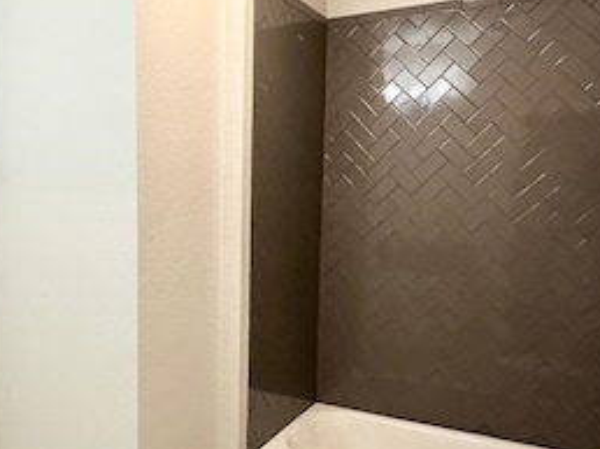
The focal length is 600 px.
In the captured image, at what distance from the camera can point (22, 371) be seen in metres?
1.97

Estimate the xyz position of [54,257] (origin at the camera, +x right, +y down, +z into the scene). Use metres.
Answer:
(-0.83, 0.11, 1.88)

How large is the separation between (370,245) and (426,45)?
90 cm

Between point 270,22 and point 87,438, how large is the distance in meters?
1.69

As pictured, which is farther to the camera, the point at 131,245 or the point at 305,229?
the point at 305,229

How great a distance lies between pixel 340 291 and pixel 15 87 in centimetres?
173

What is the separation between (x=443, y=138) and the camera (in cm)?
276

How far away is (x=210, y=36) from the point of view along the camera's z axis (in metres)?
2.14

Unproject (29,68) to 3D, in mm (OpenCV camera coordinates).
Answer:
(-897, -508, 1865)

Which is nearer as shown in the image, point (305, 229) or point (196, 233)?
point (196, 233)

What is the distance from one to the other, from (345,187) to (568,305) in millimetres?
1034

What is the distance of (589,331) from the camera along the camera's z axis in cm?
262

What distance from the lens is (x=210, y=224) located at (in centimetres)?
220

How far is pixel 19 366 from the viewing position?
1.97 meters

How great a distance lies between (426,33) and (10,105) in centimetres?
177

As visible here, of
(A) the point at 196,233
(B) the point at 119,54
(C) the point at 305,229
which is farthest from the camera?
(C) the point at 305,229

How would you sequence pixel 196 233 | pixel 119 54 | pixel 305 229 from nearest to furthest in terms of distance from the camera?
pixel 119 54
pixel 196 233
pixel 305 229

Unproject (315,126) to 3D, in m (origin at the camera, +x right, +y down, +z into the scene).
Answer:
(0.03, -0.44, 2.86)

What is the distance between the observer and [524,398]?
2.71 metres

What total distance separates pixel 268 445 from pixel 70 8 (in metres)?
1.83

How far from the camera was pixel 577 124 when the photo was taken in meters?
2.60

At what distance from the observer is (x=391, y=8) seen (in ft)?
9.30
